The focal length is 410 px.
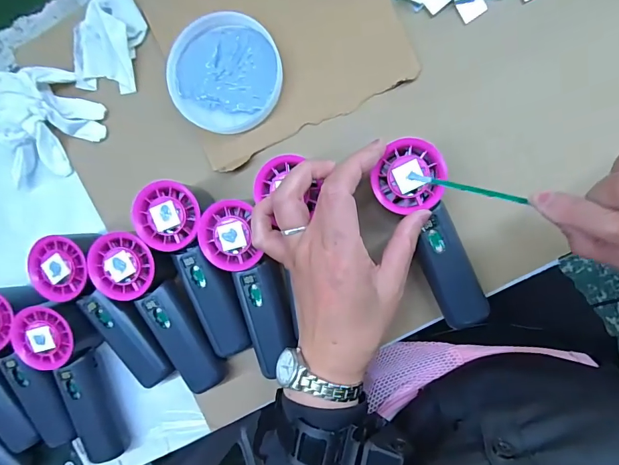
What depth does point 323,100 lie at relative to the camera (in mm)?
378

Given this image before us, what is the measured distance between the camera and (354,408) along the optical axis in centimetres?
28.9

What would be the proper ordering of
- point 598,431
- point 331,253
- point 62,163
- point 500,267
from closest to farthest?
point 598,431 → point 331,253 → point 500,267 → point 62,163

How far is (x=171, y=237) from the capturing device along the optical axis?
35.0cm

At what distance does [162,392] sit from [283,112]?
0.30 metres

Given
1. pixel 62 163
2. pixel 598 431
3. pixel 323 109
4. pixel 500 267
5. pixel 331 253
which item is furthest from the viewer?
pixel 62 163

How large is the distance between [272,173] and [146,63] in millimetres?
181

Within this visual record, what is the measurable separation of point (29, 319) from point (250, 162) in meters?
0.23

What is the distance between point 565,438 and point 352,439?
0.466 feet

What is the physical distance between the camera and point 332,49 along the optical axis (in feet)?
1.24

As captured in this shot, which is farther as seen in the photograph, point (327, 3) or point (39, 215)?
point (39, 215)

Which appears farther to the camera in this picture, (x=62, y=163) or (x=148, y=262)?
(x=62, y=163)

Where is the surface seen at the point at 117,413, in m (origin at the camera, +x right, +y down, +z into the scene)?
(-0.185, 0.177, 0.401)

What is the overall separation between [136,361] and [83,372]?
0.179 ft

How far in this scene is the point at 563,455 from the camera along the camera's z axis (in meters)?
0.18

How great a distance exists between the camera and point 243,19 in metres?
0.38

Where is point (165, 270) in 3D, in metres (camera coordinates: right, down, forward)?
(-0.122, 0.033, 0.359)

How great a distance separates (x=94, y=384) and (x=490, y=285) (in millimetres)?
372

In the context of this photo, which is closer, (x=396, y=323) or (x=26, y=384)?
(x=396, y=323)

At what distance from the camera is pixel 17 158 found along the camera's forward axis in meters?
0.41

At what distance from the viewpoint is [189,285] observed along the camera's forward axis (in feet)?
1.17

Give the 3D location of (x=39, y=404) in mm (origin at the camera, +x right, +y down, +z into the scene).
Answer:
(-247, 159, 387)

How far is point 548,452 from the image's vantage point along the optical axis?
18.8 centimetres
